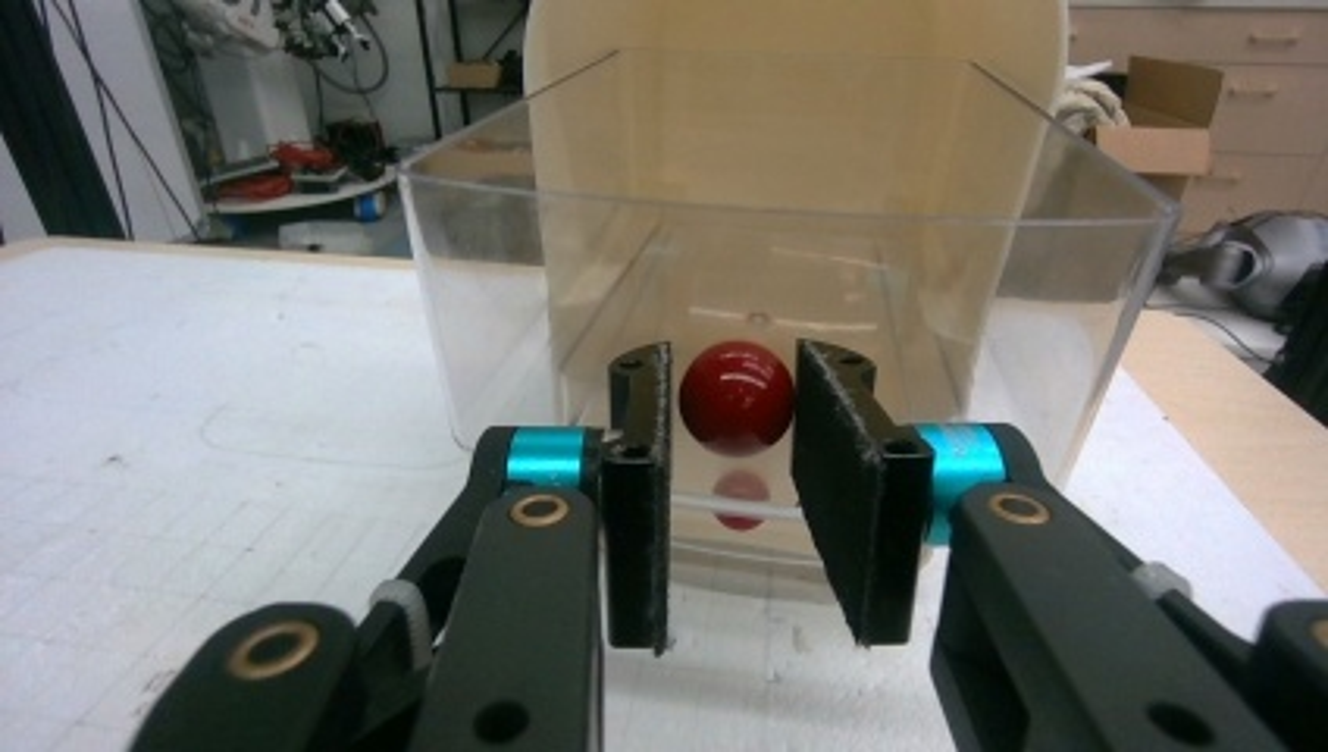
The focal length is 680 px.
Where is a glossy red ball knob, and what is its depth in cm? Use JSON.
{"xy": [734, 396], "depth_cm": 10.8}
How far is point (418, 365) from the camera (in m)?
0.382
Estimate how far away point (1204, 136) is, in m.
1.732
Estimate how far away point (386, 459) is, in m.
0.304
